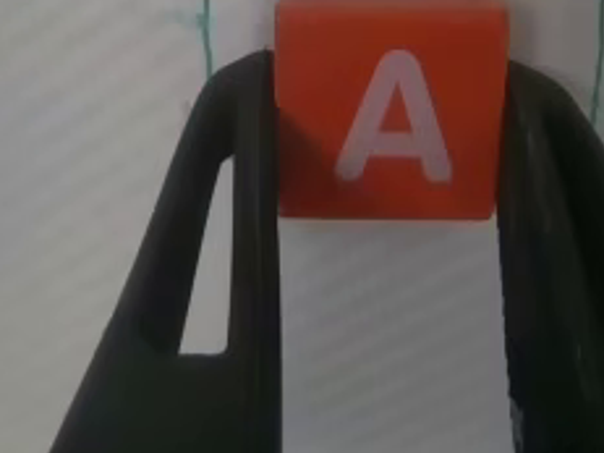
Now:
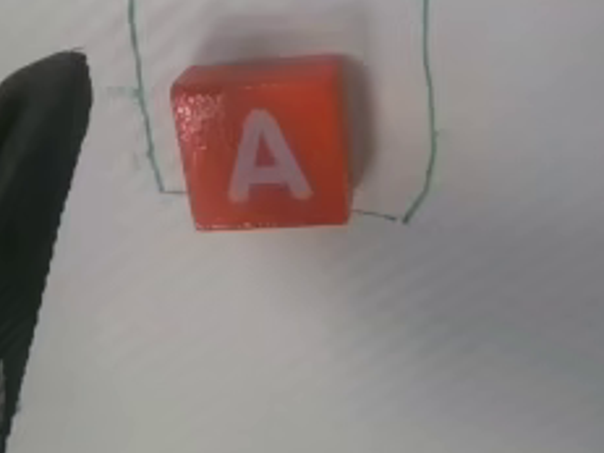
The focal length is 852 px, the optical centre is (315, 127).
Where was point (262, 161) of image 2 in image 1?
[392, 124]
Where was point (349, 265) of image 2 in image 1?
[460, 267]
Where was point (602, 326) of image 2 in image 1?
out of view
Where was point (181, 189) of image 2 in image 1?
hidden
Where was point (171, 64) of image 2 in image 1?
out of view
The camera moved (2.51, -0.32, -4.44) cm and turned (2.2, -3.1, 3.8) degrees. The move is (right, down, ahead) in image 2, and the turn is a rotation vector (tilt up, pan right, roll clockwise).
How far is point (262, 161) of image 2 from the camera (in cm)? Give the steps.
Match in image 1: (392, 124)
Lens distortion: small
Corrected for the turn = (392, 124) rotated by (-2.2, 3.1, -3.8) degrees = (439, 150)
Shift in x = 439 - 262 = 177 px
Pixels from centre = 439 - 315 = 124 px
Depth = (focal length · move right - pixels from centre · move ahead) / shift = (852 · 2.51 - 124 · (-4.44)) / 177 = (2138.52 - (-550.56)) / 177 = 2689.08 / 177 = 15.2 cm
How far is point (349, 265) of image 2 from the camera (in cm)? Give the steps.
Match in image 1: (460, 267)
Lens distortion: small
Corrected for the turn = (460, 267) rotated by (-2.2, 3.1, -3.8) degrees = (519, 291)
Shift in x = 519 - 349 = 170 px
Pixels from centre = 519 - 315 = 204 px
Depth = (focal length · move right - pixels from centre · move ahead) / shift = (852 · 2.51 - 204 · (-4.44)) / 170 = (2138.52 - (-905.76)) / 170 = 3044.28 / 170 = 17.9 cm
